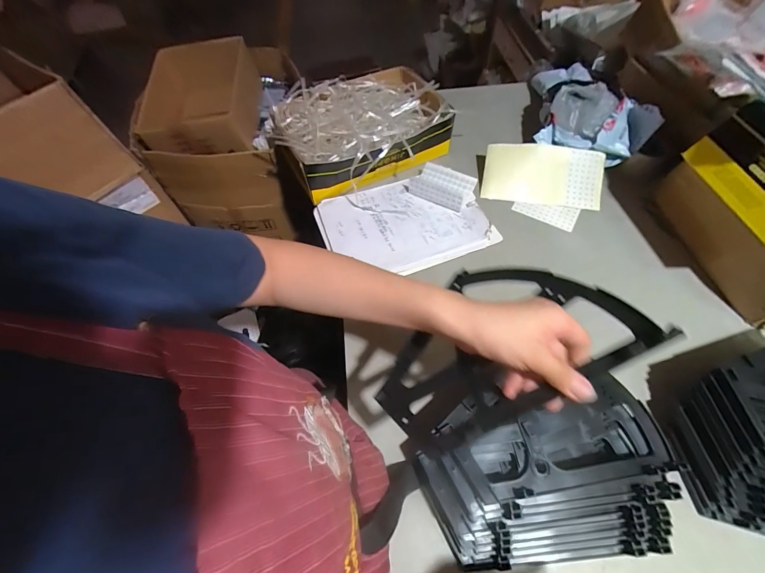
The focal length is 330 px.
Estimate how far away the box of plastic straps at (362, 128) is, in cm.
75.4
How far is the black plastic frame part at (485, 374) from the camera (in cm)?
37.1
